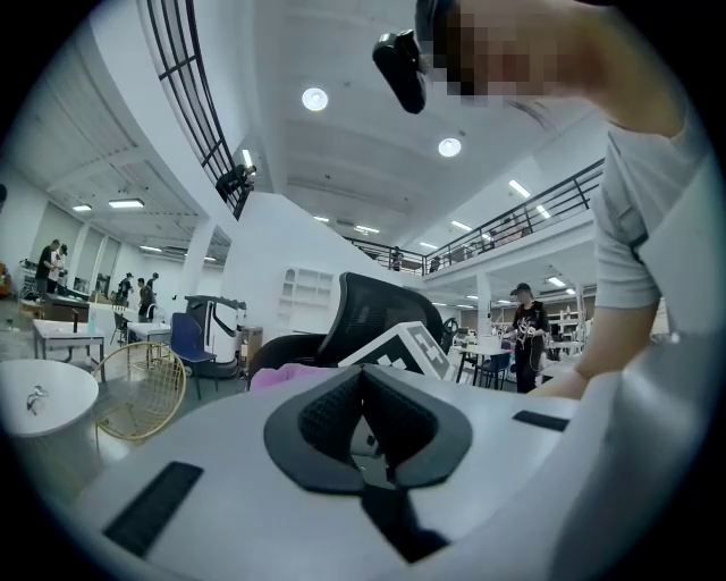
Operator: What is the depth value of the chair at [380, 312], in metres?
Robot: The distance from the camera to the chair at [380, 312] is 0.34 m.
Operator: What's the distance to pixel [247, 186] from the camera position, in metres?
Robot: From the viewpoint of this photo, pixel [247, 186] is 3.17 m away.
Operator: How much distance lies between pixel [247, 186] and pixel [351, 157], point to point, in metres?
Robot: Measured point to point, pixel [247, 186] and pixel [351, 157] are 3.16 m apart.
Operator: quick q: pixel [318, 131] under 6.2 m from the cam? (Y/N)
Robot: Y
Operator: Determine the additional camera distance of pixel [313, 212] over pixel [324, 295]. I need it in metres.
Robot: Pixel [313, 212] is more remote from the camera than pixel [324, 295] by 4.18 m.
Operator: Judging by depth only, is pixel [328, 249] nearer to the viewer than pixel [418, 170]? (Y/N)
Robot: Y
